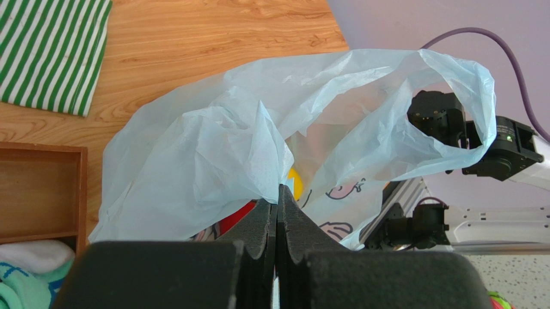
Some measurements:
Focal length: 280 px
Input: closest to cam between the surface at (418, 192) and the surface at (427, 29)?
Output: the surface at (427, 29)
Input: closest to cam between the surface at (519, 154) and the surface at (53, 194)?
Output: the surface at (53, 194)
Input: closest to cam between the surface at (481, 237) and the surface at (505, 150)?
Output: the surface at (505, 150)
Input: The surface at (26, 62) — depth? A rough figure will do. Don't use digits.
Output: thirty-two centimetres
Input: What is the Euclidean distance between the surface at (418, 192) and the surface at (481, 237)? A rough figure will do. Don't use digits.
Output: thirty-three centimetres
